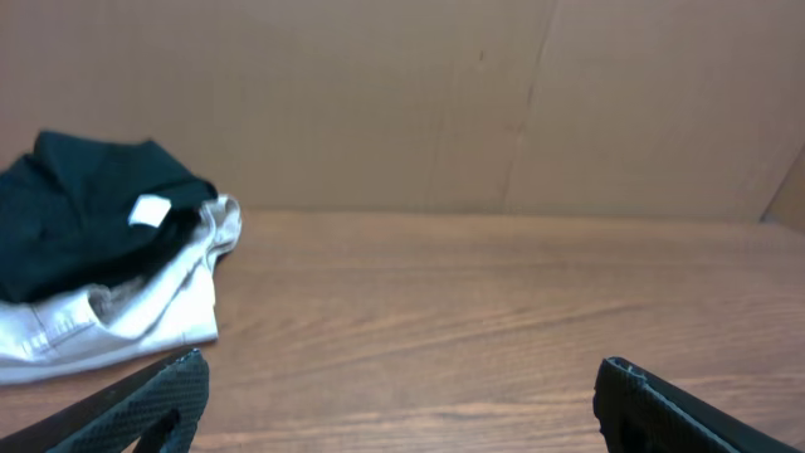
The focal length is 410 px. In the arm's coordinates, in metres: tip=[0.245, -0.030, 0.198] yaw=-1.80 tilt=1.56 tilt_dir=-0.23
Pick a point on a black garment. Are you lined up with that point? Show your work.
Black garment: pixel (73, 184)
Spot straight below the gripper: below the picture
Offset right in the picture ≈ -0.306 m
Offset up in the picture ≈ 0.292 m
Picture right, in the arm's axes = (cos(yaw), sin(yaw)) = (cos(-1.80), sin(-1.80)) = (-0.227, -0.974)
Picture up, in the arm's axes = (-sin(yaw), cos(yaw)) = (0.974, -0.227)
Move = offset right * picture right + offset up * picture up = -0.306 * (-0.227, -0.974) + 0.292 * (0.974, -0.227) = (0.354, 0.232) m
Goal = tip + move = (0.245, -0.030) + (0.354, 0.232) = (0.599, 0.202) m
Length of the move = sqrt(0.354^2 + 0.232^2) = 0.423 m
Lined up (within 0.02 m)? 0.423 >= 0.02, so no
